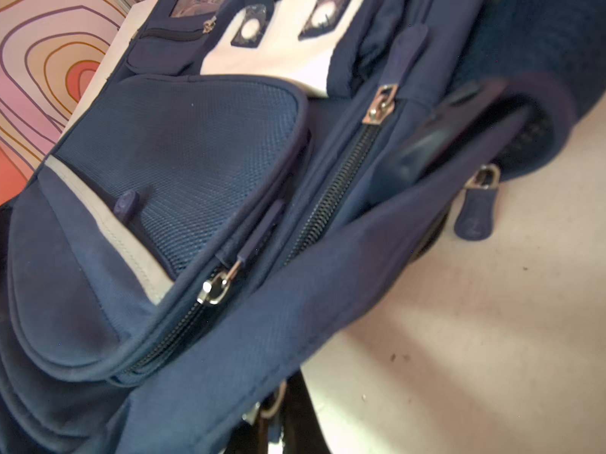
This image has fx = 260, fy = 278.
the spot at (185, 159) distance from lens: 4.9 inches
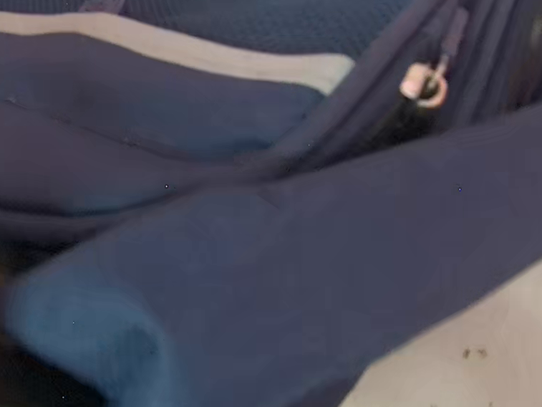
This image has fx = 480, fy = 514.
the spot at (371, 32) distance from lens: 3.8 inches
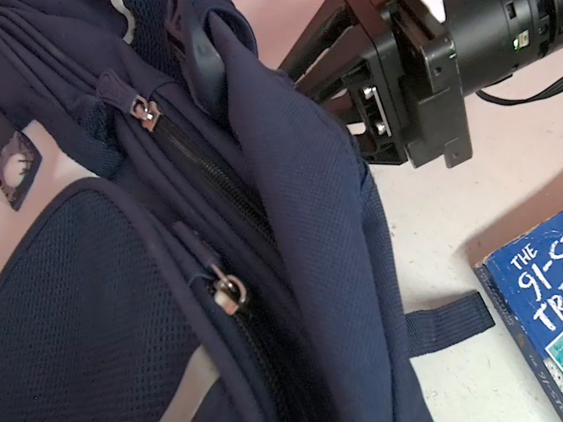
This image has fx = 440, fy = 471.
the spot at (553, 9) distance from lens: 6.9 inches
